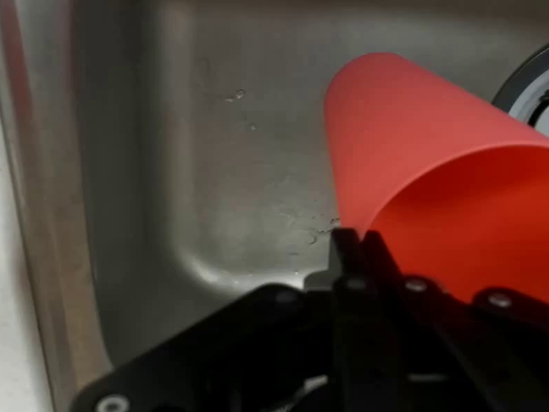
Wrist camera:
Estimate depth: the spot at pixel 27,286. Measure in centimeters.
around 25.9 cm
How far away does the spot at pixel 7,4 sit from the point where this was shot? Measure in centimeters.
around 20.6 cm
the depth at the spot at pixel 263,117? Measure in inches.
around 16.6 in
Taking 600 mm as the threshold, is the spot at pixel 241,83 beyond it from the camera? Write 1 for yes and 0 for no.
0
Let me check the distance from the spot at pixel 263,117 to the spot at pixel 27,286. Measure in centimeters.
around 23.0 cm
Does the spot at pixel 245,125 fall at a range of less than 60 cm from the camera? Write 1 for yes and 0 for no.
1
